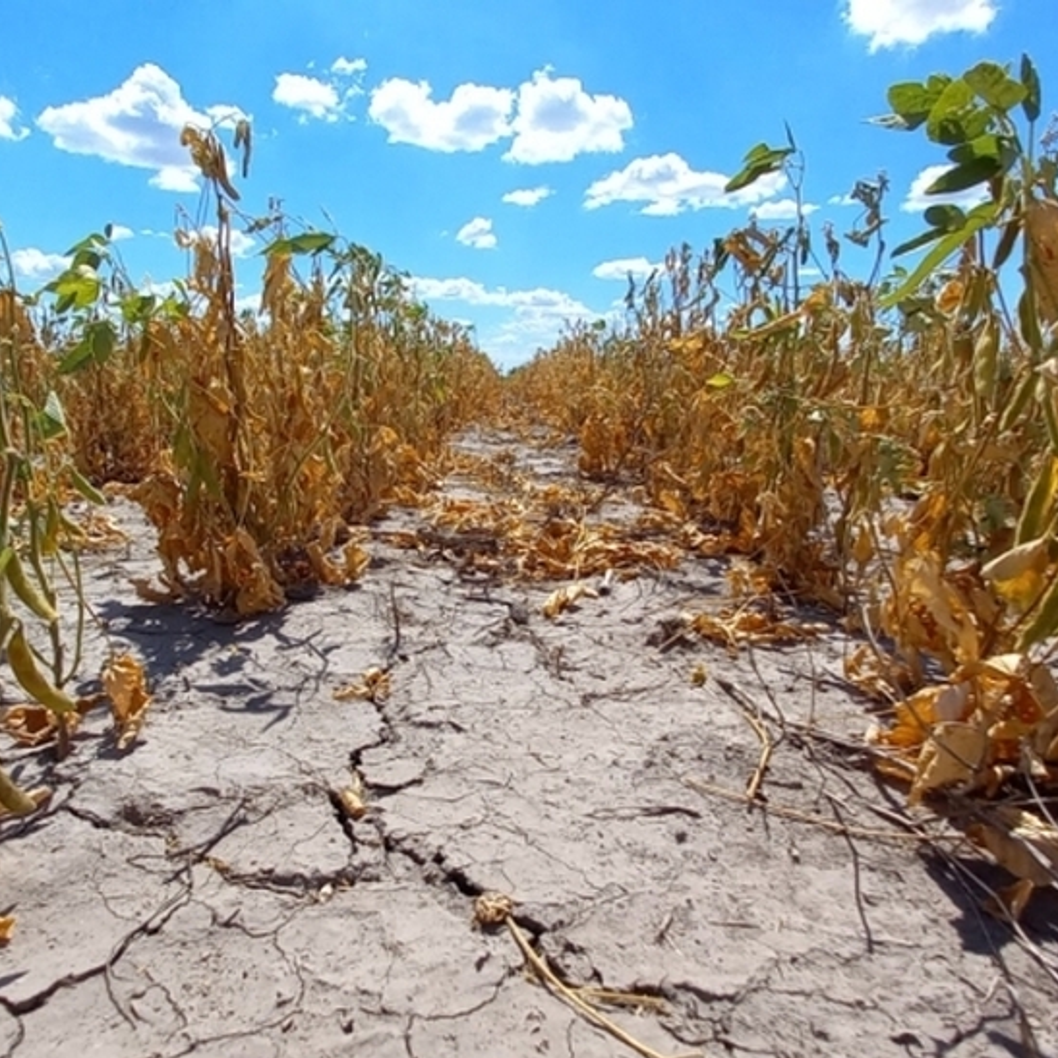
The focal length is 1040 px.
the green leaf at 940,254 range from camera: 40.7cm
